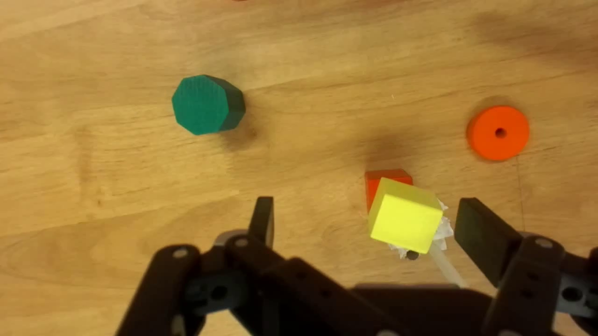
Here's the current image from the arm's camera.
more distant: the yellow block seen at [405, 217] or the red block seen at [373, 186]: The red block
closest to lens, pixel [313, 76] or pixel [124, 288]: Pixel [313, 76]
viewer distance to pixel [28, 125]: 0.28 meters
pixel [69, 163] distance to camera: 0.28 meters
pixel [217, 185] depth value: 0.27 meters
lens-to-pixel [509, 80] distance: 0.23 meters
